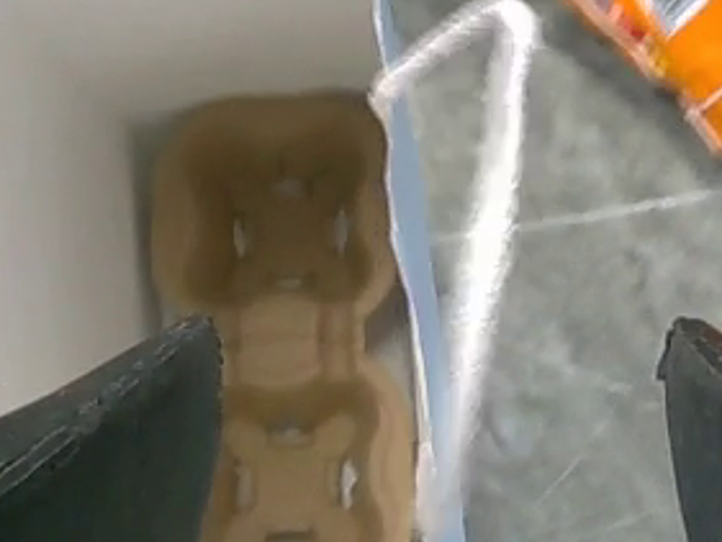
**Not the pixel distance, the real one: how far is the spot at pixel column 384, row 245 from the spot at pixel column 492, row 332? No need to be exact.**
Straight line: 7 cm.

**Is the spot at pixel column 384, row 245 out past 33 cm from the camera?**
yes

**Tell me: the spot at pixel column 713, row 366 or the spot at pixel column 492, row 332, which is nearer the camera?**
The nearer one is the spot at pixel column 713, row 366.

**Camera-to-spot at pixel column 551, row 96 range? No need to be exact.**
Roughly 48 cm from the viewpoint.

